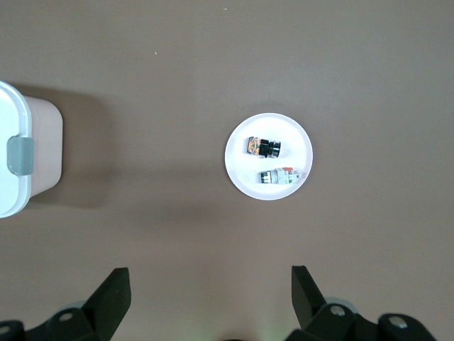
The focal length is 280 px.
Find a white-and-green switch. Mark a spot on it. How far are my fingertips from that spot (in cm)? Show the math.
Where the fingertips would meet: pixel (210, 271), depth: about 16.4 cm
White-and-green switch: pixel (281, 176), depth: about 56.6 cm
Ahead = object depth - fingertip depth = 56.6 - 16.4 = 40.2 cm
Right of the fingertips: about 12.1 cm
Down from the fingertips: about -5.0 cm
Distance = sqrt(ahead^2 + right^2 + down^2) = sqrt(40.2^2 + 12.1^2 + (-5.0)^2) = 42.3 cm
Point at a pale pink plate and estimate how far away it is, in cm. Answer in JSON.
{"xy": [240, 170], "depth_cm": 60.1}
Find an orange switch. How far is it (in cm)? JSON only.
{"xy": [263, 148], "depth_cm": 56.5}
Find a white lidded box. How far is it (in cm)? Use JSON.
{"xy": [14, 160], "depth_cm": 44.9}
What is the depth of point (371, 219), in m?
0.611
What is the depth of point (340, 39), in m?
0.551
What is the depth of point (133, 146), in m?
0.603
